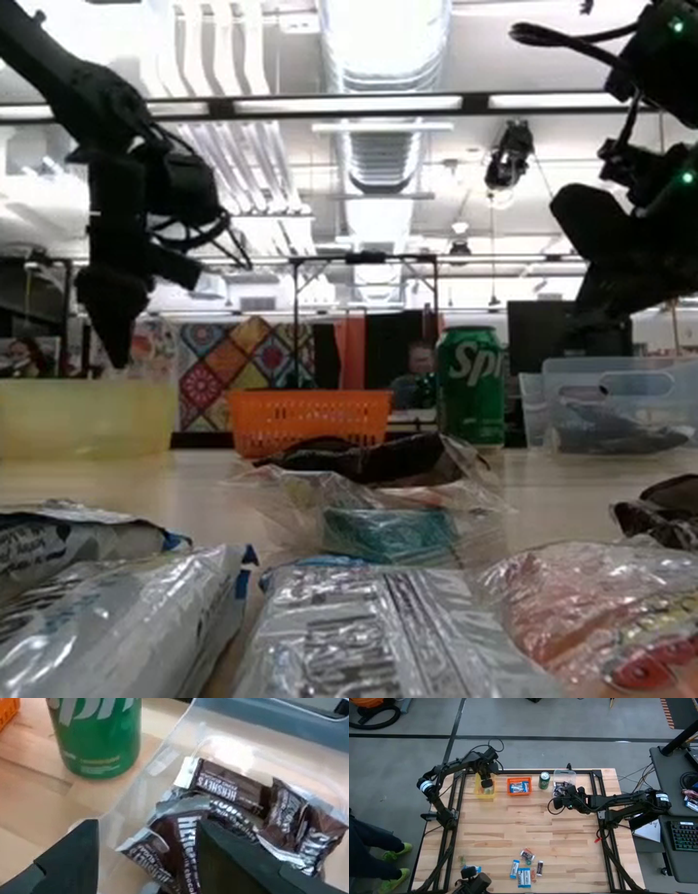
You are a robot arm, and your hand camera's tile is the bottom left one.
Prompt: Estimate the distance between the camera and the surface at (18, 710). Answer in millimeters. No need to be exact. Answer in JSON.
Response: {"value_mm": 294}

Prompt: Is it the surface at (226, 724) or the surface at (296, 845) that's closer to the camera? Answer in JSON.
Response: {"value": "surface at (296, 845)"}

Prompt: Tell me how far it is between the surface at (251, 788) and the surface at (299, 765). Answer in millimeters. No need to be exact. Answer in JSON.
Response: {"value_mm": 58}

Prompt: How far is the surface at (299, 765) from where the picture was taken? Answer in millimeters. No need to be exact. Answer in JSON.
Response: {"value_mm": 288}

